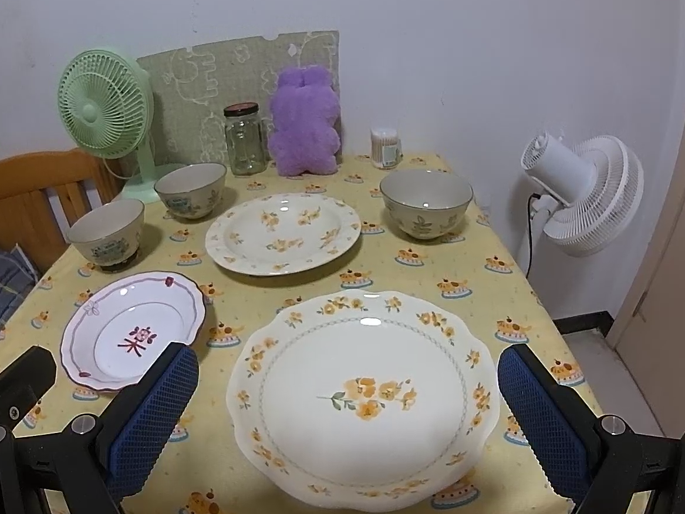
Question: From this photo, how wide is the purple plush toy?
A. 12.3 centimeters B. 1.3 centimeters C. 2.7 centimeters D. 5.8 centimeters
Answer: A.

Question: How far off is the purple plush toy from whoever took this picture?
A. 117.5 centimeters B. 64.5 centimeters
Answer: B.

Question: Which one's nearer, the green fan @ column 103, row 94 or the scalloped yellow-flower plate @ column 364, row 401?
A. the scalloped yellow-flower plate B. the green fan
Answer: A.

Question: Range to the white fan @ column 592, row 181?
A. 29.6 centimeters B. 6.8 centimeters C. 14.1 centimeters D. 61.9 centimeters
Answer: D.

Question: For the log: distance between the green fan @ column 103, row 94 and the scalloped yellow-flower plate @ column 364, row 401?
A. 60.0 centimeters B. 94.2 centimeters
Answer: A.

